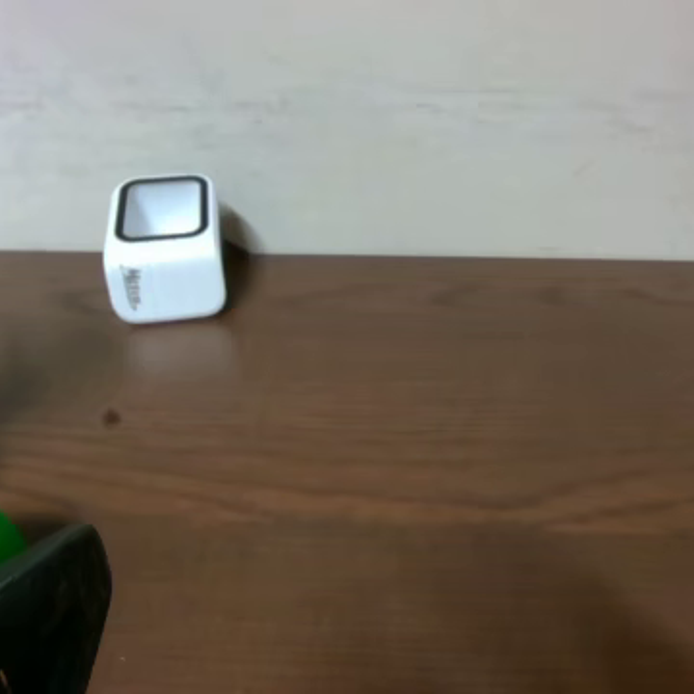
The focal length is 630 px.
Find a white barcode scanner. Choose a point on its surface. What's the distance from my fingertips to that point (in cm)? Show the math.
Where the fingertips would meet: at (409, 574), depth: about 9.5 cm
White barcode scanner: at (160, 247), depth: about 46.9 cm
Ahead = object depth - fingertip depth = 46.9 - 9.5 = 37.4 cm
Right of the fingertips: about -18.8 cm
Down from the fingertips: about -10.8 cm
Straight-line distance = sqrt(ahead^2 + right^2 + down^2) = sqrt(37.4^2 + (-18.8)^2 + (-10.8)^2) = 43.2 cm
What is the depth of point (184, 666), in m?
0.254
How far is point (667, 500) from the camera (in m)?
0.330
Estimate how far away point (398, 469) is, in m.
0.352
